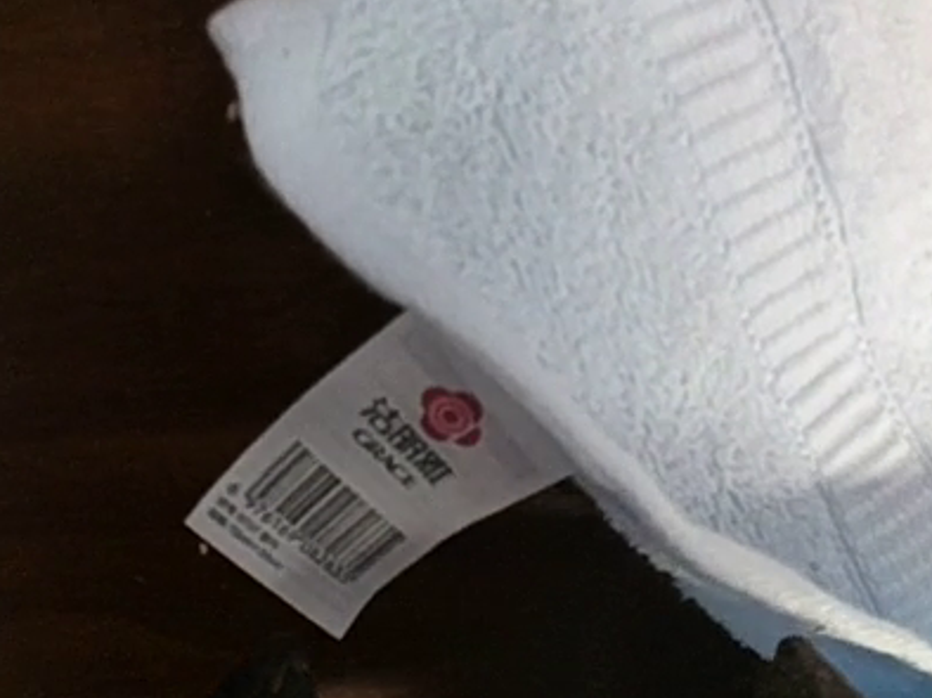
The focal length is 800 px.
Question: Which horizontal direction in the frame should the gripper slide to line up with the little white tag?
Answer: Left

Question: what side of the towel at [822, 164] is the gripper on, horizontally speaking, in this image?
Answer: Left

Question: Should the gripper go down or up in the frame to narrow its gap to the towel at [822, 164]?
Answer: Up

Question: Which vertical direction in the image is the towel at [822, 164] from the little white tag? Answer up or down.
Answer: Up

